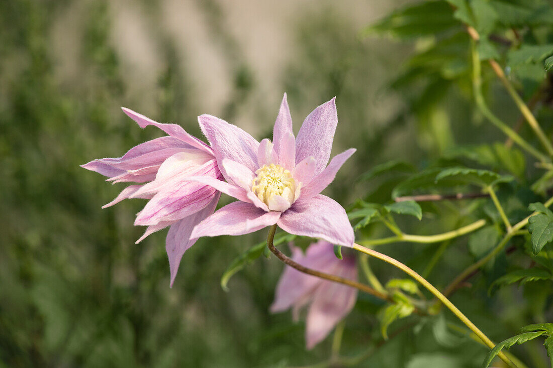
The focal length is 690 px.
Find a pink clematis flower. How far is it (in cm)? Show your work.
Pixel: (166, 184)
Endpoints: (129, 109), (191, 245)
Size in pixels = √((191 − 129)² + (245 − 109)²) = 149 px
Actual size ≈ 4.7 cm
Distance = focal length × actual size ÷ size in pixels = 690 × 4.7 ÷ 149 = 21.8 cm
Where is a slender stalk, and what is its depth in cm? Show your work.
Pixel: (427, 237)
Endpoints: (361, 244), (484, 224)
Size in pixels = √((484 − 361)² + (244 − 224)²) = 125 px
Actual size ≈ 4.9 cm
Distance = focal length × actual size ÷ size in pixels = 690 × 4.9 ÷ 125 = 27.0 cm
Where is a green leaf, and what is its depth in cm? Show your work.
Pixel: (473, 176)
Endpoints: (436, 175), (513, 179)
Size in pixels = √((513 − 436)² + (179 − 175)²) = 77 px
Actual size ≈ 2.9 cm
Distance = focal length × actual size ÷ size in pixels = 690 × 2.9 ÷ 77 = 26.0 cm
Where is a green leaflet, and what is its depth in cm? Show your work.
Pixel: (250, 257)
Endpoints: (220, 278), (290, 234)
Size in pixels = √((290 − 220)² + (278 − 234)²) = 83 px
Actual size ≈ 3.0 cm
Distance = focal length × actual size ÷ size in pixels = 690 × 3.0 ÷ 83 = 24.9 cm
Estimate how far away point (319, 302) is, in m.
0.316
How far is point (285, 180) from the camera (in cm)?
21.3
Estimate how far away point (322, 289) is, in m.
0.318
